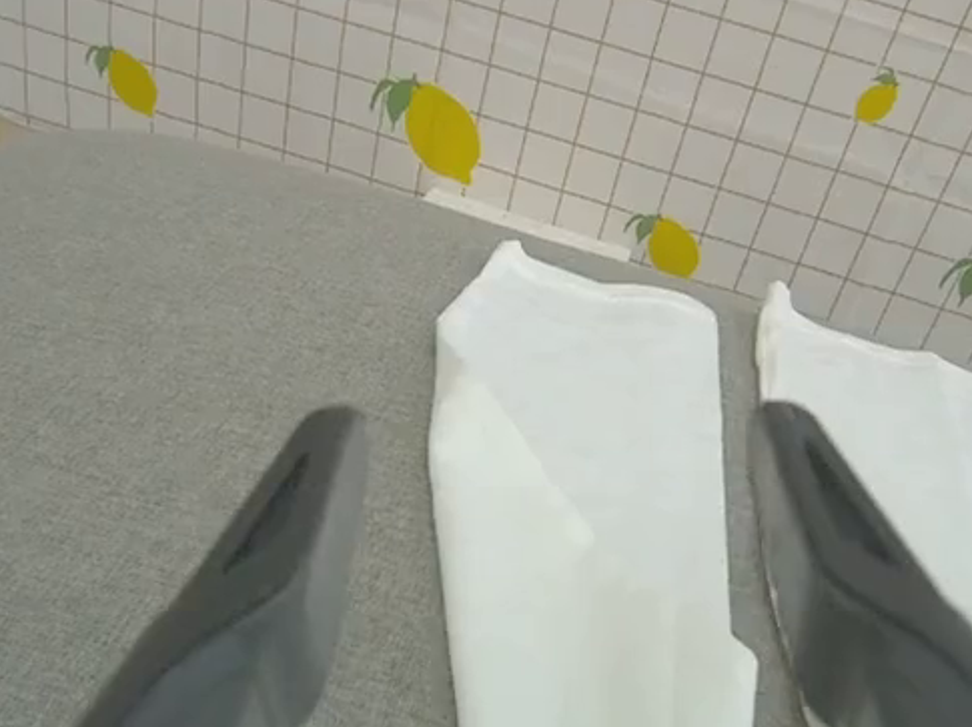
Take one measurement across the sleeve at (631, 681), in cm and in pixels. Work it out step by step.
Actual span ≈ 7.9 cm
Opposite edges: (458, 701), (757, 667)
Span in the image = √((757 - 458)² + (701 - 667)²) = 301 px
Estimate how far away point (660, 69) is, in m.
0.912
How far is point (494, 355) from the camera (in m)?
0.375
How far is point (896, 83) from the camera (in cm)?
87.1
